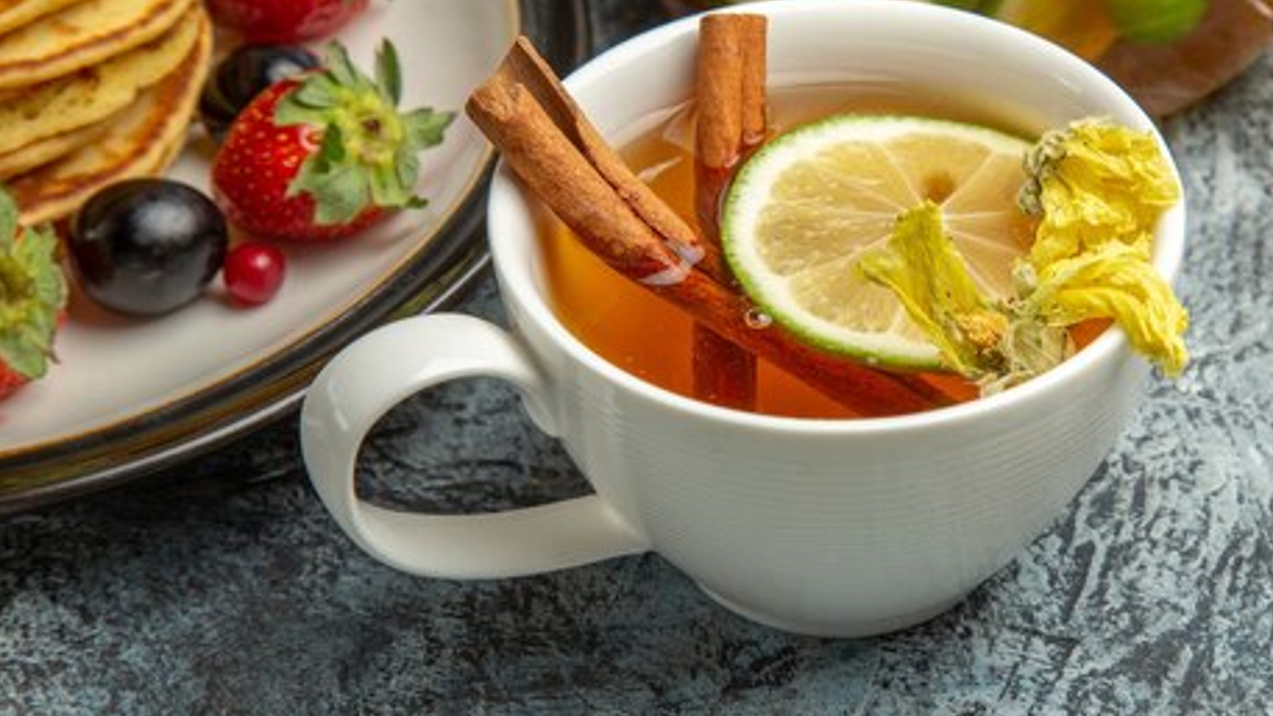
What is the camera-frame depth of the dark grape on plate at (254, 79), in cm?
61.2
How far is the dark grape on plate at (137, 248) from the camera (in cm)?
57.0
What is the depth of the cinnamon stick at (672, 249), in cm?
51.5
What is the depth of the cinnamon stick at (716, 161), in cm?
53.6
